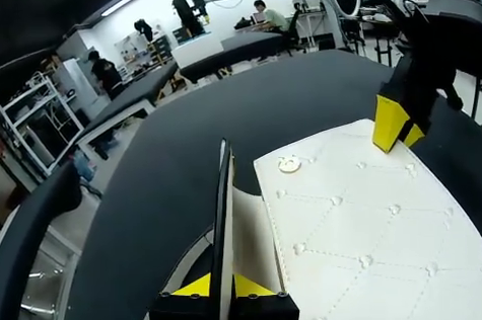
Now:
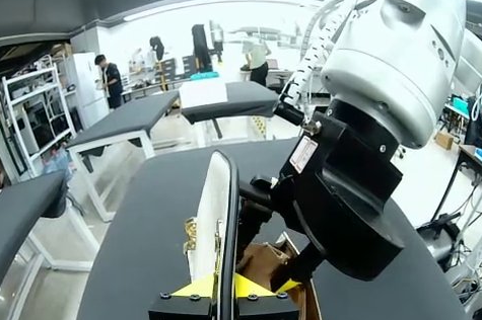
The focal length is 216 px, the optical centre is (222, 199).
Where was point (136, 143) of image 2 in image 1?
[142, 115]
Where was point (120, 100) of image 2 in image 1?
[121, 88]
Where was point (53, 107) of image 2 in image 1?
[58, 117]
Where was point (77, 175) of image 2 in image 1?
[97, 170]
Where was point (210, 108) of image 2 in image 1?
[208, 61]
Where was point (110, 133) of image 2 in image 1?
[112, 113]
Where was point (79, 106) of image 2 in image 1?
[84, 107]
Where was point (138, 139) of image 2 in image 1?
[143, 110]
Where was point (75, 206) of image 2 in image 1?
[93, 192]
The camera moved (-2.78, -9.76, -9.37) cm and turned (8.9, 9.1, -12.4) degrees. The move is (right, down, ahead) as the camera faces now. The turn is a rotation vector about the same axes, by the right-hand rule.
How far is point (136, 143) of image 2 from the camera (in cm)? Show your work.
Match in image 1: (142, 115)
Lens distortion: too large to triangulate
Estimated depth ≈ 138.1 cm
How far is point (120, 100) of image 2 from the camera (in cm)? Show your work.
Match in image 1: (121, 88)
Lens distortion: too large to triangulate
Estimated depth ≈ 418.7 cm
